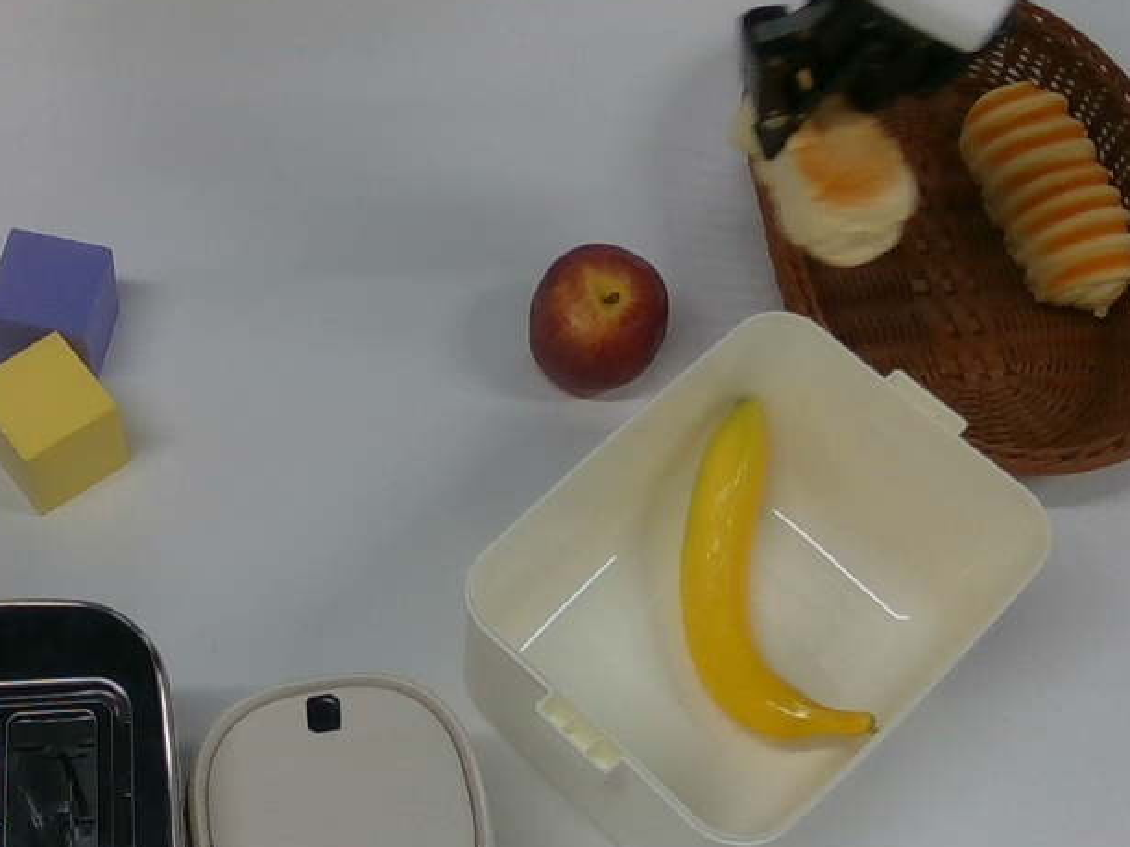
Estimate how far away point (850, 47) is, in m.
0.757
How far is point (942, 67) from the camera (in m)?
0.795
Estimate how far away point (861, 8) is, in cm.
72.1
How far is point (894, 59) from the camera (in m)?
0.779
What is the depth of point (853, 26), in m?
0.743
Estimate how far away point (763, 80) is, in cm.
76.4
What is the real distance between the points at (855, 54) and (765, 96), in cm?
4.5
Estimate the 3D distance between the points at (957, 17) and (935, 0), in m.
0.011
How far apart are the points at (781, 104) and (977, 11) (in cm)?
16.9
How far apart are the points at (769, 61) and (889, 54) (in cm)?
6.6
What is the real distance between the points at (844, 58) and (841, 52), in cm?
0.3
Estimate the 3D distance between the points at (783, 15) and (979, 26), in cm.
12.5
